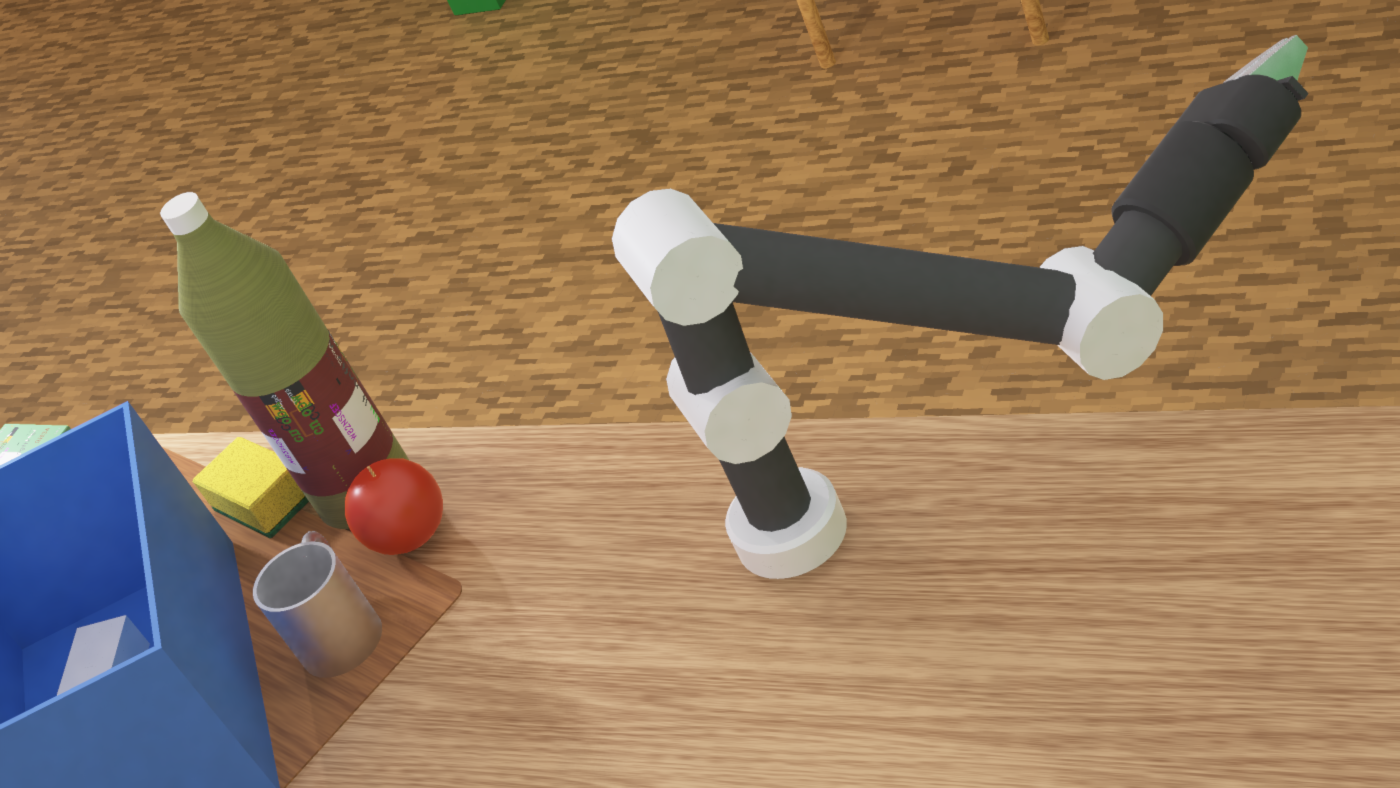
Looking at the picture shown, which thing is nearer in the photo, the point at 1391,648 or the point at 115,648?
the point at 1391,648

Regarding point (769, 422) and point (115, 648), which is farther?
point (115, 648)

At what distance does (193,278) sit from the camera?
4.692 feet

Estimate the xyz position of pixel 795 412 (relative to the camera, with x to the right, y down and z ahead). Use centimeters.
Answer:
(13.5, 2.6, 271.0)

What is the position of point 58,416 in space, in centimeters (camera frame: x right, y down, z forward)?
(-112.4, 3.9, 336.7)

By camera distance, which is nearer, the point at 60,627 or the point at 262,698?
the point at 262,698

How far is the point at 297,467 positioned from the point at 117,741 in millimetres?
297

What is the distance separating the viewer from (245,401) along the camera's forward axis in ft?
4.918

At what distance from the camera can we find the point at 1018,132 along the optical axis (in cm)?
300.6

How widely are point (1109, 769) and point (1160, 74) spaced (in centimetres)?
201.6

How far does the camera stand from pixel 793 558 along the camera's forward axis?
135.5 cm

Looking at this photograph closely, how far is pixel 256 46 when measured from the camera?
4.178 metres

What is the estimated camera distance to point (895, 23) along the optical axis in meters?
3.358

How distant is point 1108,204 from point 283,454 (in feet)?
5.270

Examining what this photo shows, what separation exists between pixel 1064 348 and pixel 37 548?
84.7 centimetres

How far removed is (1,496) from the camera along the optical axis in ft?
4.997

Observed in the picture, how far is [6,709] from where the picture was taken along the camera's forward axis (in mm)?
1515

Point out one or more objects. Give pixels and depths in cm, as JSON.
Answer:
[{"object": "sponge", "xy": [251, 487], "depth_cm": 160.2}, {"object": "bottle", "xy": [277, 357], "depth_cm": 146.5}]
